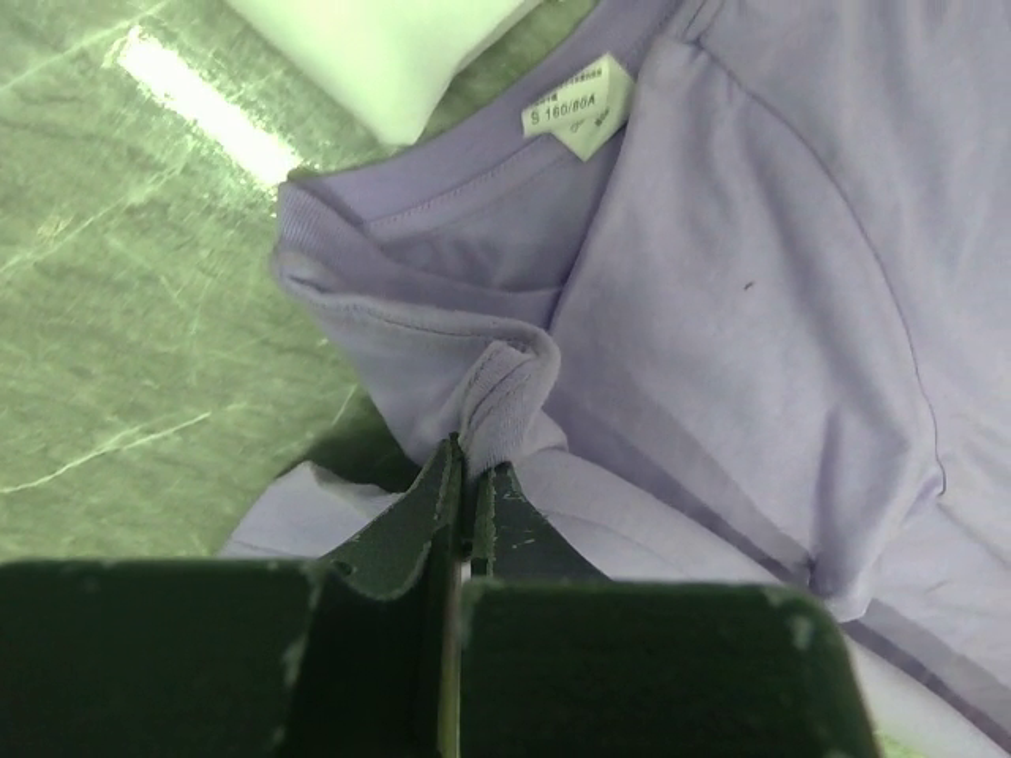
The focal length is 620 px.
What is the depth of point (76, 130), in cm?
16.3
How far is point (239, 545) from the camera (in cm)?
23.9
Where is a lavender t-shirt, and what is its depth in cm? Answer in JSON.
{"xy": [743, 316], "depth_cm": 21.0}
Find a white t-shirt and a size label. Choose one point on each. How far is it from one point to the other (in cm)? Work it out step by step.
White t-shirt: pixel (381, 48), depth ≈ 13.5 cm
Size label: pixel (577, 108), depth ≈ 17.0 cm
Gap across the image ≈ 4.7 cm
Depth gap = 17.0 - 13.5 = 3.5 cm
Distance = √(gap across the image² + depth gap²) = √(4.7² + 3.5²) = 5.9 cm
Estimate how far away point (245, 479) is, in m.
0.233
